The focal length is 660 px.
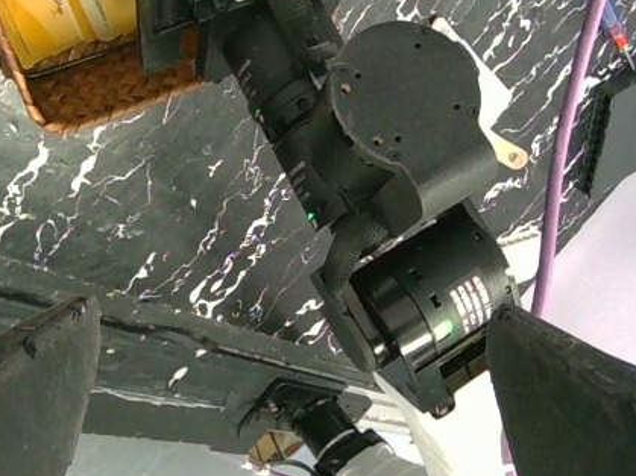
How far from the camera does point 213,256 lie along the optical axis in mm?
576

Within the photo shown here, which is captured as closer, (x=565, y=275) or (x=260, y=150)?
(x=260, y=150)

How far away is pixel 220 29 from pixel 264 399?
0.525 m

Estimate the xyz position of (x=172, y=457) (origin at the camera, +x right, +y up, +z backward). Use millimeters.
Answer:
(-160, -240, -715)

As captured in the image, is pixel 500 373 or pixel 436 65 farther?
pixel 436 65

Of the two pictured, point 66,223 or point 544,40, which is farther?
point 544,40

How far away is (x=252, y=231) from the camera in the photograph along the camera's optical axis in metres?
0.583

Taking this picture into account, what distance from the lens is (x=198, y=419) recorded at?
70.0 cm

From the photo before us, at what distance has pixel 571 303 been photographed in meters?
0.946

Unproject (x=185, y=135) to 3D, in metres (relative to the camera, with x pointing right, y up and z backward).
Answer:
(-0.099, 0.076, -0.487)

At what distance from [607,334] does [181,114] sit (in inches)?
27.27

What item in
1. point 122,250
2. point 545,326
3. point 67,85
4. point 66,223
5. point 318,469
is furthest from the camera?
point 318,469

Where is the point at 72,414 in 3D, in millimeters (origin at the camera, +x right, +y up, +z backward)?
(-49, -35, -130)

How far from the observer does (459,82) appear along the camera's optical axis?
237 millimetres

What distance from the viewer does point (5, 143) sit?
0.414 meters

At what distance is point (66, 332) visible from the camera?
0.127m

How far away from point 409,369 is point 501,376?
0.499ft

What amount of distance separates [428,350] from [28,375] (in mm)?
206

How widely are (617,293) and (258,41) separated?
2.517 feet

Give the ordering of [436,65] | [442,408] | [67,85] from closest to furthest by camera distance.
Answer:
[436,65] < [442,408] < [67,85]

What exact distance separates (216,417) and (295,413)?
4.34 inches

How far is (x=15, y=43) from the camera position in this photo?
370mm

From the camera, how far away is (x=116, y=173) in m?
0.472
